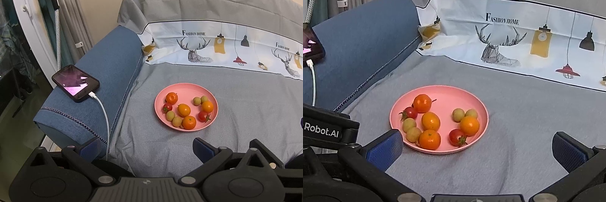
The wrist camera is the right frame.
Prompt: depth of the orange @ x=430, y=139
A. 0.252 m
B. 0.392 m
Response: B. 0.392 m

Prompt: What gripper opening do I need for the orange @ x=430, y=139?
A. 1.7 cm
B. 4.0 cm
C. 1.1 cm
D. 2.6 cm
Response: B. 4.0 cm

